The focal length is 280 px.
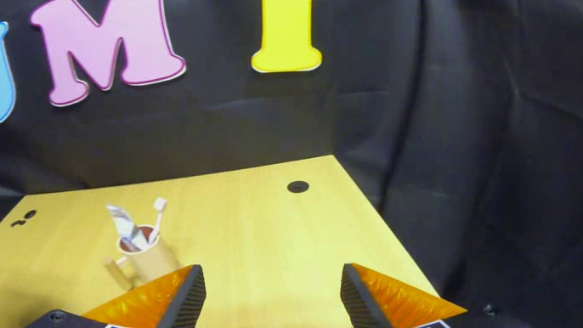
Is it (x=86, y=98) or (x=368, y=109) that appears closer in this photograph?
(x=86, y=98)

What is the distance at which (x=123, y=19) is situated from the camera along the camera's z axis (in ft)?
1.386

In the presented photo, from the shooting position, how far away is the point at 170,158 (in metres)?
0.684

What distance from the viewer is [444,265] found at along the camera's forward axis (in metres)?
0.740

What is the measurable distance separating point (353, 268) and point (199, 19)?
591 mm

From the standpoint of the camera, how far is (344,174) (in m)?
0.709

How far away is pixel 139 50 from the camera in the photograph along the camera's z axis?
1.573ft

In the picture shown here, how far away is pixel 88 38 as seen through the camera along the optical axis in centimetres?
41.4

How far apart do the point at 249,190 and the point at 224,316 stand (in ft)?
1.226

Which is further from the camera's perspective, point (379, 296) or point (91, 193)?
point (91, 193)

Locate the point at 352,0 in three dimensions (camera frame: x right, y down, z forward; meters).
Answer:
(0.157, -0.443, 0.538)

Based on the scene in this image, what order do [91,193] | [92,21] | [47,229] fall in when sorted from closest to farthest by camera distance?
1. [92,21]
2. [47,229]
3. [91,193]

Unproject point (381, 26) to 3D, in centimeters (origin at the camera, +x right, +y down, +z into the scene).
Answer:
(23.5, -38.7, 58.4)

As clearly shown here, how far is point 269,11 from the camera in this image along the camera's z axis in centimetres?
51.4

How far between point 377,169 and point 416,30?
0.480 m

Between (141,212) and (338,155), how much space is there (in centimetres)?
58.4

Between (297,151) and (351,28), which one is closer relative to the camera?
(351,28)

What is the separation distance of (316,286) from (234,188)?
375mm

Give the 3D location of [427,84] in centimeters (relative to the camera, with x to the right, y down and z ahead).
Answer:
(36.3, -23.0, 62.7)

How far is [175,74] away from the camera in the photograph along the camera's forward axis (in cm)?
54.4

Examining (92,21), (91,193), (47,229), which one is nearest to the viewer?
(92,21)

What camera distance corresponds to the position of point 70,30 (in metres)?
0.383

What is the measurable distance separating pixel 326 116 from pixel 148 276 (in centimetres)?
60.0
